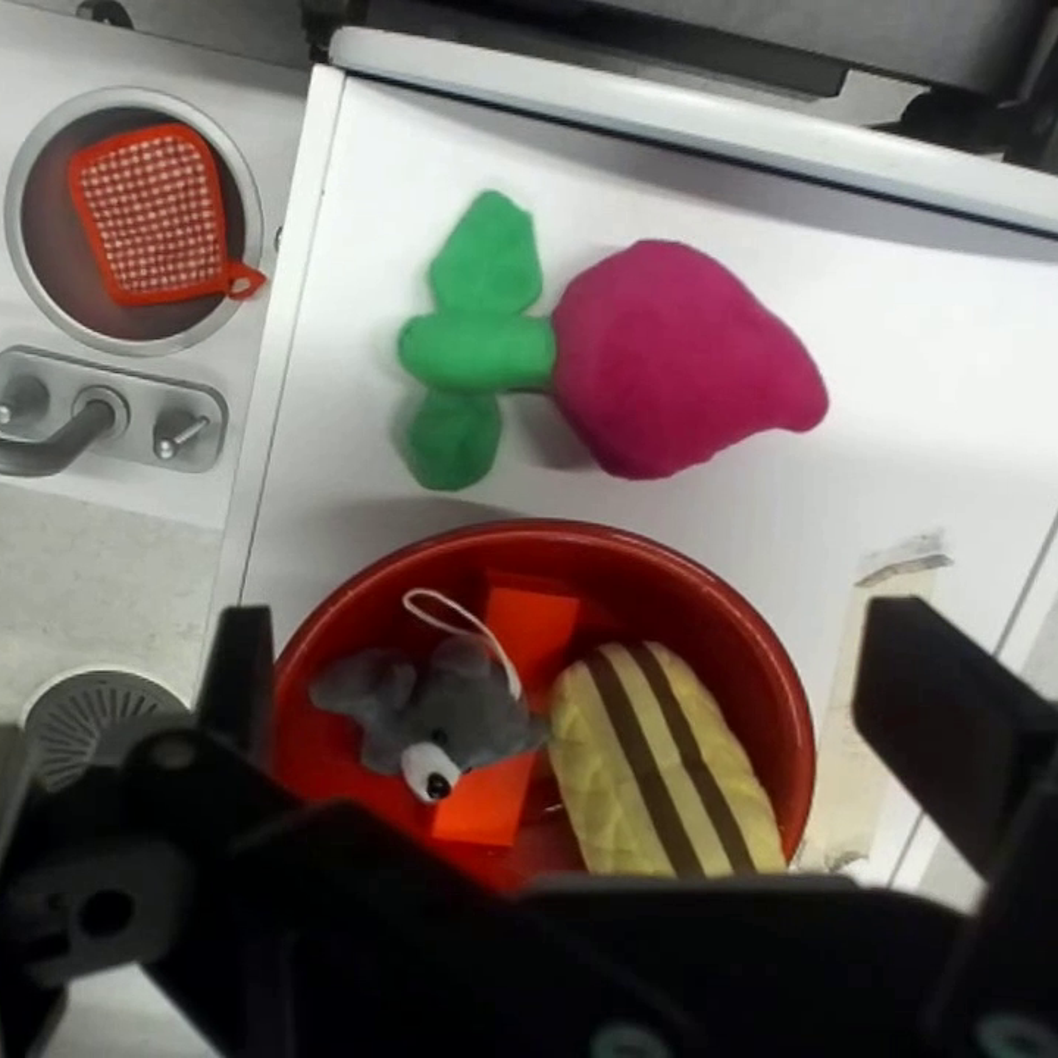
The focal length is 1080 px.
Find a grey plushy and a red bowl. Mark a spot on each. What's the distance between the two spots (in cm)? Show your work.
Grey plushy: at (445, 722), depth ≈ 30.7 cm
Red bowl: at (654, 597), depth ≈ 30.8 cm
Offset across the image ≈ 6.9 cm
Depth offset = 30.8 - 30.7 = 0.1 cm
Straight-line distance = √(offset across the image² + depth offset²) = √(6.9² + 0.1²) = 6.9 cm
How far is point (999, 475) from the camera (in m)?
0.32
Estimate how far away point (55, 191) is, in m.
0.69
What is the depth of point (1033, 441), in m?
0.32
